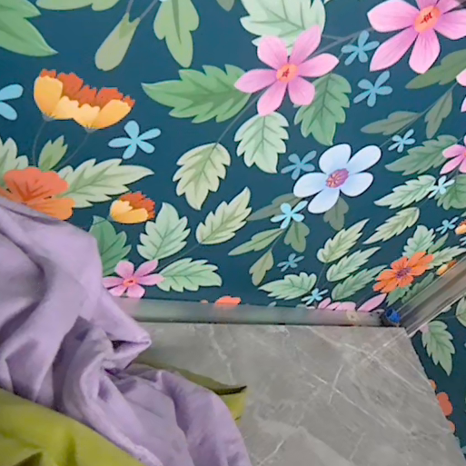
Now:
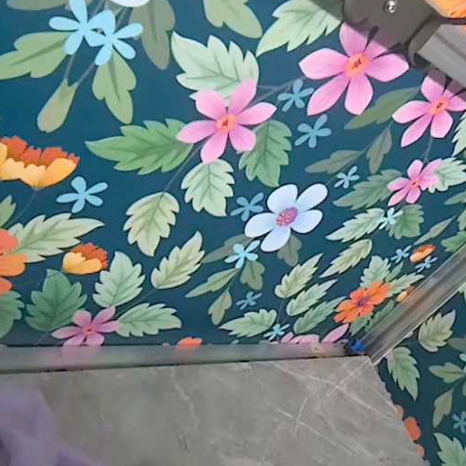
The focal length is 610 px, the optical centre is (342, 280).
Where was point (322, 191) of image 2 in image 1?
[376, 153]
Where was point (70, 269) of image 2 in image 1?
[116, 217]
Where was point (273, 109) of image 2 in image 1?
[336, 61]
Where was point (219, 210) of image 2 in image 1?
[270, 166]
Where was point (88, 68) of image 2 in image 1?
[151, 4]
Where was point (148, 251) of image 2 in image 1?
[195, 204]
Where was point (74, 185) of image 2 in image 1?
[127, 130]
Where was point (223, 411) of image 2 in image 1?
[261, 372]
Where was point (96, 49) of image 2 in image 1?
out of view
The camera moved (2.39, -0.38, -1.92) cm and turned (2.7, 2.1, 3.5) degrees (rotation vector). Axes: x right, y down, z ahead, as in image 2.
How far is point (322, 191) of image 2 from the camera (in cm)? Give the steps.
Same point in image 1: (376, 153)
Lens distortion: small, but non-square pixels can throw off triangulation
Depth: about 59.0 cm
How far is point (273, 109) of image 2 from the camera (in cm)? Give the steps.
Same point in image 1: (336, 61)
Lens distortion: small, but non-square pixels can throw off triangulation
Depth: about 47.4 cm
